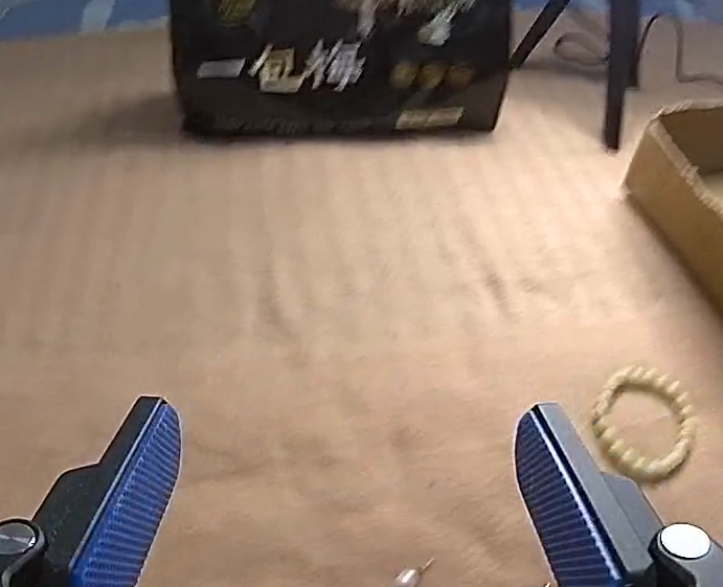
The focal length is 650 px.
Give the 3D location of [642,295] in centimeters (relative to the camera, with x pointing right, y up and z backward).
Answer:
(16.9, -0.3, -36.3)

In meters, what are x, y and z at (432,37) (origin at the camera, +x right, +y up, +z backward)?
(0.050, 0.175, -0.416)

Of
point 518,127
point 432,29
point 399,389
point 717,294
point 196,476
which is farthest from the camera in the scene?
point 518,127

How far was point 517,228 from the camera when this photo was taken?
0.397 m

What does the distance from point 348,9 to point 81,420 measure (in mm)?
304

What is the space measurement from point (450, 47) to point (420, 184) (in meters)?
0.100

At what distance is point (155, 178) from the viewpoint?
408 mm

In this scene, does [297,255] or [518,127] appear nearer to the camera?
[297,255]

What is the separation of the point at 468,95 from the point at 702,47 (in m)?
0.388

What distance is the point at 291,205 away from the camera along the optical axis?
1.311 ft

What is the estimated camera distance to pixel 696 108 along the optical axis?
1.299 ft

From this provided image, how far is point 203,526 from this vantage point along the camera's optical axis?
26.0 cm

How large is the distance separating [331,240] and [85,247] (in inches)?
5.86

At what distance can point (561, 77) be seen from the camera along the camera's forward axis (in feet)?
1.767

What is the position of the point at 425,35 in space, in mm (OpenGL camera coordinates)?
(45, 176, -415)

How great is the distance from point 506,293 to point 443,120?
0.154 metres

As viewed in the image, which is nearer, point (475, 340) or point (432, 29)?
point (475, 340)

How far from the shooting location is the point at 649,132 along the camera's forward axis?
379 mm

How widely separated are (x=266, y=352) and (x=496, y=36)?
10.56 inches

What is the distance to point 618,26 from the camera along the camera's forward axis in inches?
17.11

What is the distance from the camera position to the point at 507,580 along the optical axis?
25.2 cm

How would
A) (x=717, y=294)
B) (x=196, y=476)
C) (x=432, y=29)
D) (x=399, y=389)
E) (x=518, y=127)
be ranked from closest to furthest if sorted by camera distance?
(x=196, y=476) < (x=399, y=389) < (x=717, y=294) < (x=432, y=29) < (x=518, y=127)

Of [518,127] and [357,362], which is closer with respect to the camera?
[357,362]
